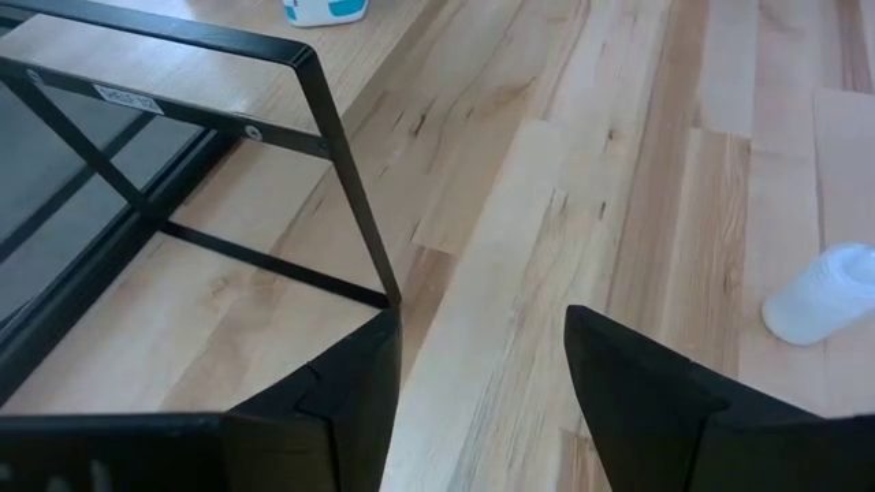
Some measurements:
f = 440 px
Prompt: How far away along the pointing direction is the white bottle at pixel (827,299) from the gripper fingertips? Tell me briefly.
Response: Approximately 10.3 cm.

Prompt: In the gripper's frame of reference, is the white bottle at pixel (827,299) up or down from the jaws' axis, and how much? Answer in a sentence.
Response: It's 4.3 cm down.

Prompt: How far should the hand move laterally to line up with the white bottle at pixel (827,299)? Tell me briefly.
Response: Looks like 18.4 cm to the right.

